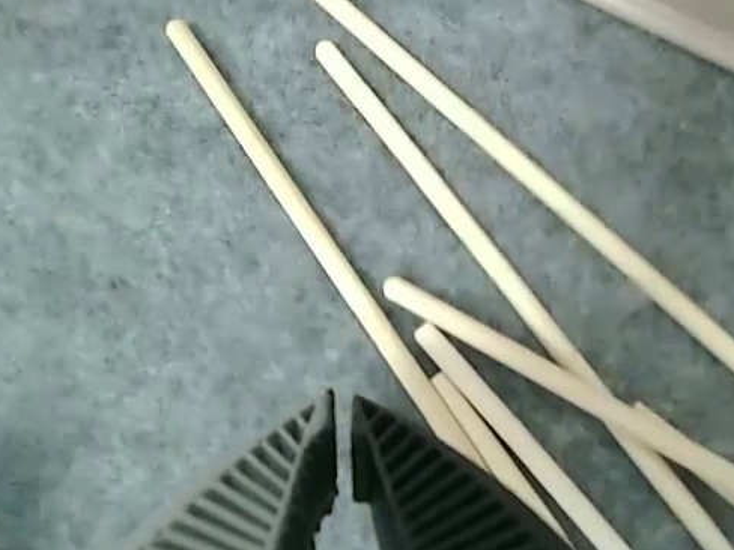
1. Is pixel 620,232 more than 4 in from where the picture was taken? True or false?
True.
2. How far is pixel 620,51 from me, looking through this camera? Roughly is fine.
Somewhere near 7 in.
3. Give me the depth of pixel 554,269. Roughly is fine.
Close to 7 in.
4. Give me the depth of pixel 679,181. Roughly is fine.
I'd estimate 7 in.
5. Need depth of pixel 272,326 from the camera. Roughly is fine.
Looks like 7 in.
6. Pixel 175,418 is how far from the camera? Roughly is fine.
Around 7 in.
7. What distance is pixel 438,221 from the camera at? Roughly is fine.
Roughly 7 in.
